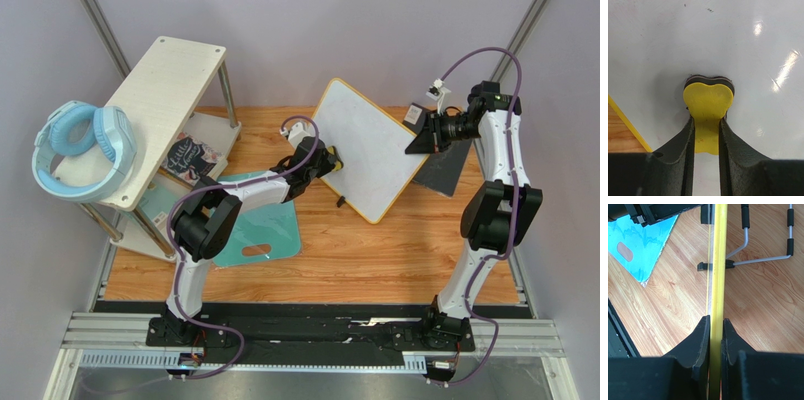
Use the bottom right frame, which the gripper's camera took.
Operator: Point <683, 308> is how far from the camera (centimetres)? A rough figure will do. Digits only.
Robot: 44
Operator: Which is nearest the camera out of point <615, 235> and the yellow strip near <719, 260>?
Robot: yellow strip near <719, 260>
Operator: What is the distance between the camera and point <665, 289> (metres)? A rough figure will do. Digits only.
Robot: 0.46
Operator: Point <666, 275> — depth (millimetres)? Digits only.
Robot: 462
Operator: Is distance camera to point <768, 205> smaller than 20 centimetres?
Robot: No
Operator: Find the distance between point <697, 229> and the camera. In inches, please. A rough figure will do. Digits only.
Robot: 16
